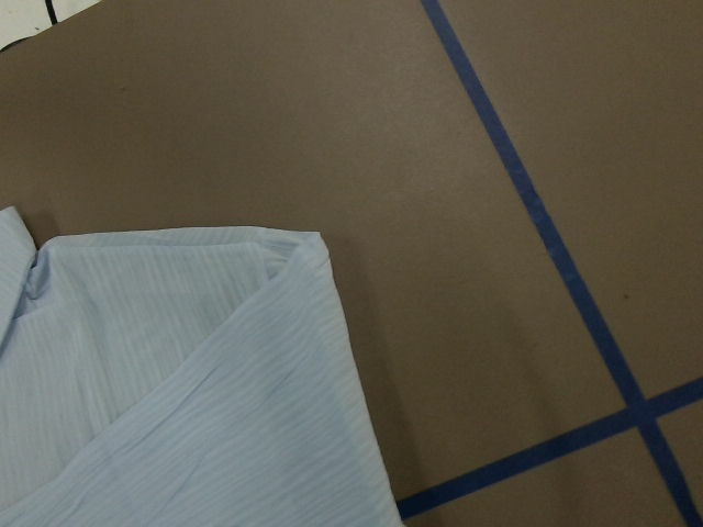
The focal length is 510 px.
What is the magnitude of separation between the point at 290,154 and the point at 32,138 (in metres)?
0.193

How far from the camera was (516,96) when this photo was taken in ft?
1.016

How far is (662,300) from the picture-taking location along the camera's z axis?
0.898 feet

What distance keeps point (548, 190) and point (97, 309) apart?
29.0 cm

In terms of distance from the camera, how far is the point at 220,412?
29.9cm

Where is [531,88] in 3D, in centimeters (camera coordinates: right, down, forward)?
(10.8, -10.6, 30.9)

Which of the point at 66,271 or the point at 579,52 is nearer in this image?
the point at 579,52

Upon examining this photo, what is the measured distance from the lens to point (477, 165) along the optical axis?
12.03 inches

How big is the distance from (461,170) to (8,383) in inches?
12.57

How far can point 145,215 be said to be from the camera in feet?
1.102

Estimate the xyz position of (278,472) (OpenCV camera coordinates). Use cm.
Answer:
(-4.2, 11.8, 28.4)

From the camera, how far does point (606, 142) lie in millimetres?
295

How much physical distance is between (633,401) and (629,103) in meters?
0.170

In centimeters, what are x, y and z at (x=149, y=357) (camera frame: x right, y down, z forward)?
(-12.6, 5.9, 31.5)

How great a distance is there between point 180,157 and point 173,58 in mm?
76

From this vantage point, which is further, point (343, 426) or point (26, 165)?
point (26, 165)

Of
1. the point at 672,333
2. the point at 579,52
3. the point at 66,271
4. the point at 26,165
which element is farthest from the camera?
the point at 26,165

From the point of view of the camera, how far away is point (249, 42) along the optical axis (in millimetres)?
349

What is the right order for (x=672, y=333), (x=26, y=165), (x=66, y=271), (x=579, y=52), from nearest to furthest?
(x=672, y=333) < (x=579, y=52) < (x=66, y=271) < (x=26, y=165)

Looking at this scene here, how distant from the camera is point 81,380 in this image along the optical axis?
31.8 centimetres

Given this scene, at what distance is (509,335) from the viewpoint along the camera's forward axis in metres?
0.283

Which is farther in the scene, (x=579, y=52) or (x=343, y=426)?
(x=579, y=52)

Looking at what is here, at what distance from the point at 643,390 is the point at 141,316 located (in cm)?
29.3
